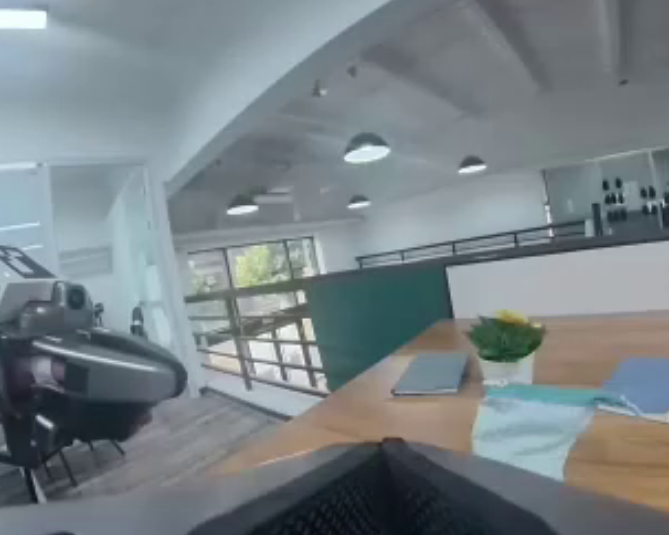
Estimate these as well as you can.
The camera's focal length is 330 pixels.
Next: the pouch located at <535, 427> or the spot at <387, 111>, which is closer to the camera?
the pouch located at <535, 427>
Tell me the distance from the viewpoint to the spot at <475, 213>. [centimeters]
542.8 centimeters
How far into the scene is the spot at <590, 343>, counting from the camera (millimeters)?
653 millimeters
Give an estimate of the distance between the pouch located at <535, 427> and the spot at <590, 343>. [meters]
0.536 meters
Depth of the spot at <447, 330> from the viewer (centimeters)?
106.2 centimeters
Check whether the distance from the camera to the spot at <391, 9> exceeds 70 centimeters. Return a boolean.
true
